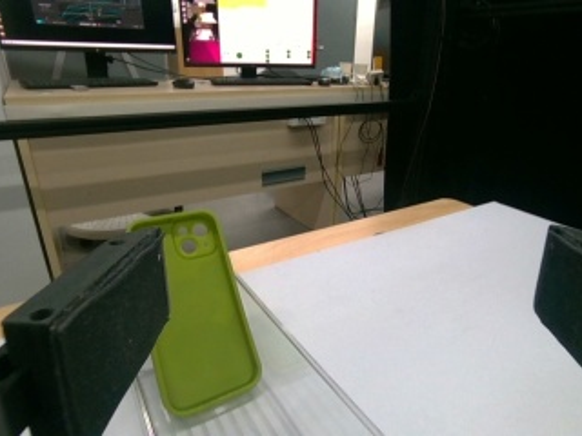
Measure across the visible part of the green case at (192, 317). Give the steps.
True span ~ 15.3 cm
Edges: (163, 215), (217, 404)
Apparent span = sqrt((217 - 163)**2 + (404 - 215)**2) = 197 px
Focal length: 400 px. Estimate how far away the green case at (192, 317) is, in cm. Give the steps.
Distance from the camera = focal length * true span / apparent span = 400 * 15.3 / 197 = 31.1 cm
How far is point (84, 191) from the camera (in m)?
1.319
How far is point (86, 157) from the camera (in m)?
1.283
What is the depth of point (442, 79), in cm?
149.6
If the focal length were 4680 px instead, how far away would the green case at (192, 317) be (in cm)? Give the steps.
Distance from the camera = focal length * true span / apparent span = 4680 * 15.3 / 197 = 363.5 cm
